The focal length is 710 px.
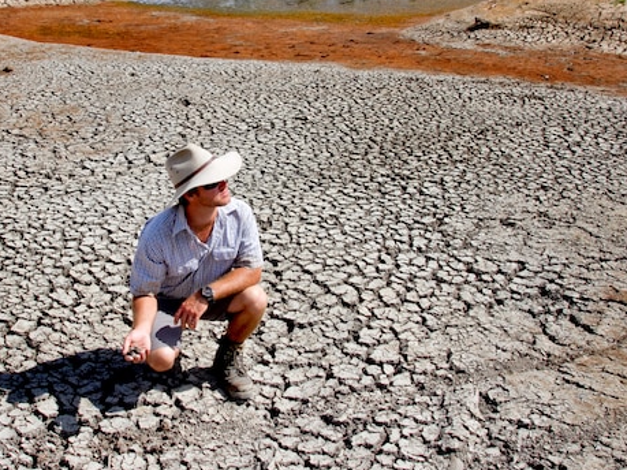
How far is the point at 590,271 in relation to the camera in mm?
5394

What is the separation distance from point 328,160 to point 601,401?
4058mm

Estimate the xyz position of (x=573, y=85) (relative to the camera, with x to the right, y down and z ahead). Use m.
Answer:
(4.00, -2.34, 11.55)

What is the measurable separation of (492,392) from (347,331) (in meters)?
0.93

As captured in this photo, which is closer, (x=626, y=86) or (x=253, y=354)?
(x=253, y=354)

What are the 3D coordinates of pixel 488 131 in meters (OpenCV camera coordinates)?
(2.03, -1.22, 8.63)

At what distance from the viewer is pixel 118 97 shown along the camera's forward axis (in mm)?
9523

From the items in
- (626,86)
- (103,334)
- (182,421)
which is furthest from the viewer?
(626,86)

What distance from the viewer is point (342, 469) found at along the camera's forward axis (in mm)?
3461

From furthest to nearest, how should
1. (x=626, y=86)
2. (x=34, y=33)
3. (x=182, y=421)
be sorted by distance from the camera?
1. (x=34, y=33)
2. (x=626, y=86)
3. (x=182, y=421)

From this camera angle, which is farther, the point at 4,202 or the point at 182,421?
the point at 4,202

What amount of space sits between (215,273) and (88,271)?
185 cm

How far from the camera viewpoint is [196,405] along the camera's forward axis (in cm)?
378

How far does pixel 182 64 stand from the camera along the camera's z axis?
11961mm

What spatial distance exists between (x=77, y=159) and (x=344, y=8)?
1783 centimetres

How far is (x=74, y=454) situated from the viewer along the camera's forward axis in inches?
133

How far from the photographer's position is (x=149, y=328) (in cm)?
332

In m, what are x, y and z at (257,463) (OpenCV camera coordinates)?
(-0.28, 1.10, 3.45)

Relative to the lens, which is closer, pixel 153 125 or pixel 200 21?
pixel 153 125

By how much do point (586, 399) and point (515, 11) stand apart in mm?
15189

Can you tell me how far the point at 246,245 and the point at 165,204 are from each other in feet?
9.51

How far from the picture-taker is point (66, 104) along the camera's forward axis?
9097mm

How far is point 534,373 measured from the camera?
424 centimetres
